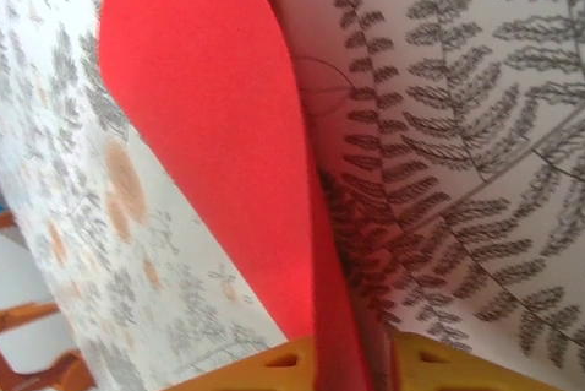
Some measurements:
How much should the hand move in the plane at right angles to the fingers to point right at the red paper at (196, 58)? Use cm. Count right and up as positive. (-3.9, 4.7)
